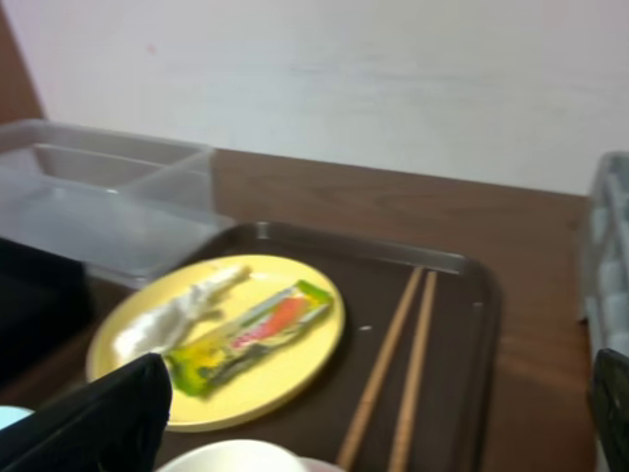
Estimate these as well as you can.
<question>Operator here: in the gripper camera, should I jog up or down to aim at the plate near (x=257, y=392)?</question>
<answer>down</answer>
<question>How far ahead of the fingertips, along the approach axis, is the snack wrapper near (x=207, y=361)? (in millimetres)</question>
<answer>170 millimeters</answer>
<question>Looking at the image, how far left or right of the fingertips is the snack wrapper near (x=207, y=361)? (in millimetres)</question>
<answer>left 120 millimeters</answer>
<question>How far does the TCP still need to travel forward to reach the level of the plate near (x=257, y=392)? (in millimetres)</question>
<answer>149 millimeters</answer>
